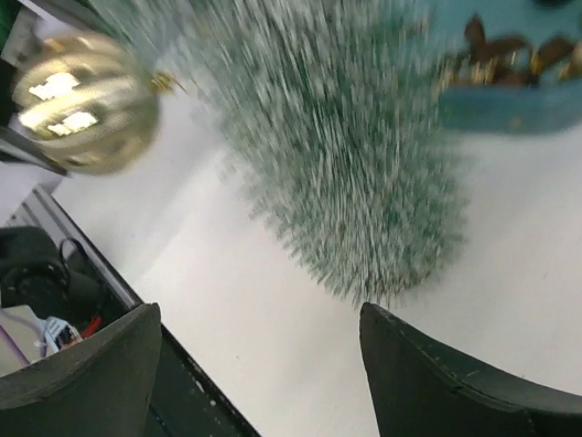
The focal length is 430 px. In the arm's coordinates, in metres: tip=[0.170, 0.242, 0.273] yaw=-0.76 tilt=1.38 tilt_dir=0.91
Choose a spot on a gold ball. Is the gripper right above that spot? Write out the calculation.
Gold ball: pixel (86, 99)
Spot straight below the gripper: (407, 412)
Gap right in the image ≈ -0.083 m
Gap up in the image ≈ 0.119 m
Image right, in the arm's axes = (cos(yaw), sin(yaw)) = (cos(-0.76), sin(-0.76)) = (0.725, -0.689)
Image up, in the arm's axes = (-sin(yaw), cos(yaw)) = (0.689, 0.725)
Move = gap right * image right + gap up * image up = -0.083 * (0.725, -0.689) + 0.119 * (0.689, 0.725) = (0.022, 0.143) m
New position = tip + move = (0.170, 0.242) + (0.022, 0.143) = (0.192, 0.385) m
Length of the move = sqrt(0.022^2 + 0.143^2) = 0.145 m
Lined up (within 0.02 m)? 0.145 >= 0.02, so no
